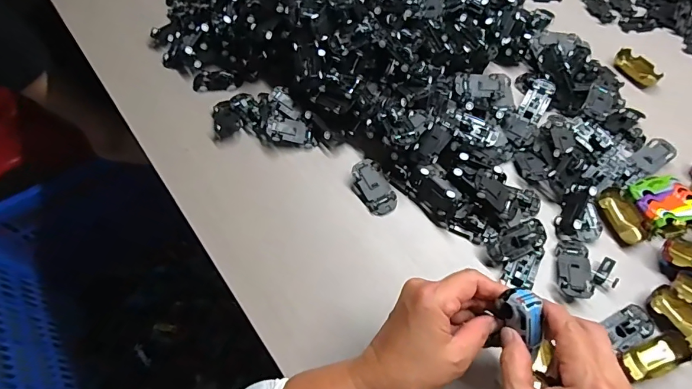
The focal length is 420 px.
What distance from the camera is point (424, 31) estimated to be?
52.0 cm

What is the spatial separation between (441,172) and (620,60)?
32.4 centimetres

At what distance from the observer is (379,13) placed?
0.524 meters

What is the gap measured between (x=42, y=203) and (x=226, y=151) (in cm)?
75.3

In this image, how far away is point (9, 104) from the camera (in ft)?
3.221

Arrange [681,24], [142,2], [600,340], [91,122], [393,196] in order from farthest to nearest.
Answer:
[91,122] → [142,2] → [681,24] → [393,196] → [600,340]

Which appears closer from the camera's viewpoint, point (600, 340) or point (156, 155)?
point (600, 340)

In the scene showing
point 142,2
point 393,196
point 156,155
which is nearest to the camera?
point 393,196

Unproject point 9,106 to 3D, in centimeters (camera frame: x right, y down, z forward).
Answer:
(-74.7, -19.7, 98.2)

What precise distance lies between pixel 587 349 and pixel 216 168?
418 mm

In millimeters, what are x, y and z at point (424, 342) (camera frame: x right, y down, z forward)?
(56, 105, 294)

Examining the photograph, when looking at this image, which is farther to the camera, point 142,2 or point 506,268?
point 142,2

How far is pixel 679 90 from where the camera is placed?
531 mm

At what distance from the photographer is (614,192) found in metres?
0.447

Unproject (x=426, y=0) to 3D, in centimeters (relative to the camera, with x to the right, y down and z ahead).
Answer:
(10.9, -26.2, 55.2)

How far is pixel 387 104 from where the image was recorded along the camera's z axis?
484 mm

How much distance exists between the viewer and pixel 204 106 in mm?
556

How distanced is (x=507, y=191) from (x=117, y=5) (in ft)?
2.530

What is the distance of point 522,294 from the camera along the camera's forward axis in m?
0.320

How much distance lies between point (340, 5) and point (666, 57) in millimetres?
469

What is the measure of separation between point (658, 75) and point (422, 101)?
0.327 metres

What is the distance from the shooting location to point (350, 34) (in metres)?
0.502
